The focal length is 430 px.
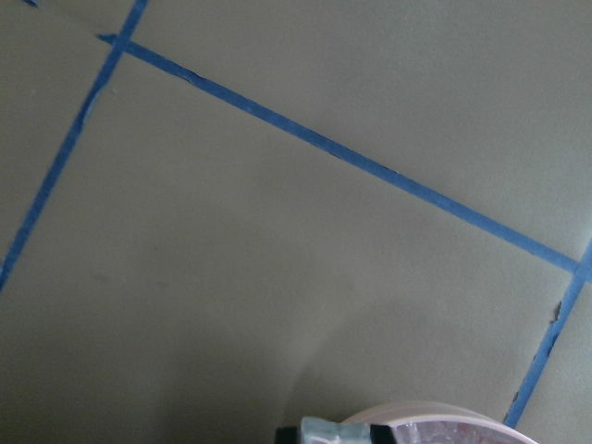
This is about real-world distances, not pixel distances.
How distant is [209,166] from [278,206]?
2.50 inches

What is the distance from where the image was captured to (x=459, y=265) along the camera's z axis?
33.6 centimetres

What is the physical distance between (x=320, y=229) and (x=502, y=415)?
20.3cm

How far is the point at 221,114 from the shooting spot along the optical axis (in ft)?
1.11

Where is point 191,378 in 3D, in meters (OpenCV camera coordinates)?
(-0.082, 0.124, 0.335)

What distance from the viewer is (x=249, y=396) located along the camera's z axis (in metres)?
0.33

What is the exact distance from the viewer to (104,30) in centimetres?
34.0

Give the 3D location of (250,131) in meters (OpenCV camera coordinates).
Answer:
(-0.037, -0.070, 0.338)

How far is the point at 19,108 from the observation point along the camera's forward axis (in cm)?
33.9

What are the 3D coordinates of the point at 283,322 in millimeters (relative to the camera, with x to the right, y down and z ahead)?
(-11, 80, 335)

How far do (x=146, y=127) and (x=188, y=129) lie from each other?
0.108ft

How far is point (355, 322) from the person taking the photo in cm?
33.5

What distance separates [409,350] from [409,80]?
0.21 meters

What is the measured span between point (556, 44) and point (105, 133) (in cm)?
36.4

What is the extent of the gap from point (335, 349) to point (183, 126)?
0.21 m

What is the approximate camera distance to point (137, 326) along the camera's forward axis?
0.34m

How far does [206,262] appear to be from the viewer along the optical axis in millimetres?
336

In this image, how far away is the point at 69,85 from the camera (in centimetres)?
33.9
